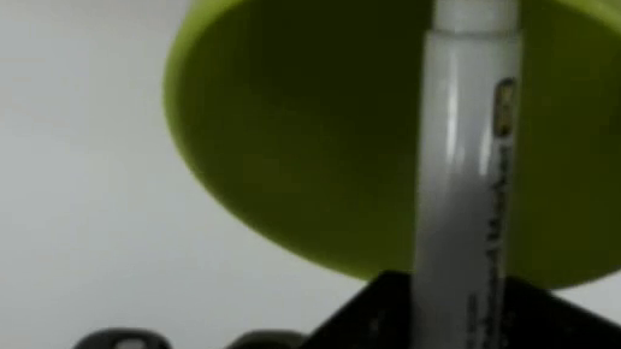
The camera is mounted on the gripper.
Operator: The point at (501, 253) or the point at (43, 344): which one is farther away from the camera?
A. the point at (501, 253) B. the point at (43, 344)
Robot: B
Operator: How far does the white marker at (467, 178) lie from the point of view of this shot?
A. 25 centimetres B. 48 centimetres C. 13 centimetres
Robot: C
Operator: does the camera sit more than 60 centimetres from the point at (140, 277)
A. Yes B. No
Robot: B
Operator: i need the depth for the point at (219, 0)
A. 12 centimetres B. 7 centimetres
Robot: A
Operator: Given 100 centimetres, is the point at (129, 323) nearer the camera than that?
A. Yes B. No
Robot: A
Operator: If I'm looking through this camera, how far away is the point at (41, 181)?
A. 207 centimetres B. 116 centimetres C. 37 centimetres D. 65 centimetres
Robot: C
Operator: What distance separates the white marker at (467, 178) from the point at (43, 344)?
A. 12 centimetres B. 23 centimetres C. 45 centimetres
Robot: C
